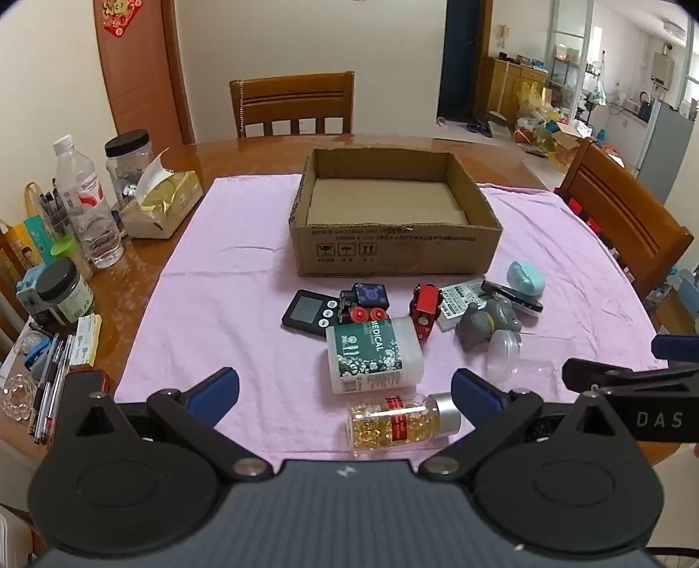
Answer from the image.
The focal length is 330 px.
The z-distance from the camera to point column 71, row 301 is 12.4 inches.
Of the two, point column 349, row 305 and point column 363, row 157, the one nearest the camera is point column 349, row 305.
Point column 123, row 126 sits 49.9 inches from the camera.
Of point column 171, row 49 and point column 104, row 352, the shallower in depth is point column 104, row 352.
In camera coordinates, point column 97, row 134 has a depth of 40.0 inches.
Between point column 71, row 301 and point column 363, row 157, the distance is 20.0 inches.
The distance separating point column 104, row 352 and point column 123, row 126 is roughly 63.5 inches.
